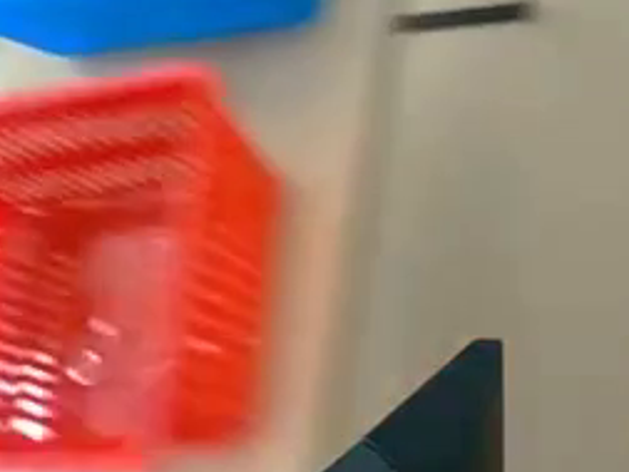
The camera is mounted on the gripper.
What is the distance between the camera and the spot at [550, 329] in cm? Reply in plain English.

Around 37.7 cm.

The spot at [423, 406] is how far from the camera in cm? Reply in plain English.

Estimated at 8.3 cm.

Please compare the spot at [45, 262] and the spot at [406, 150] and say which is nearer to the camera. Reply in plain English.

It's the spot at [406, 150].

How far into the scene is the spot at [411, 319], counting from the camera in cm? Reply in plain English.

Around 41.8 cm.

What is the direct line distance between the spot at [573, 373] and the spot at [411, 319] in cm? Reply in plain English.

Best guess: 9.1 cm.

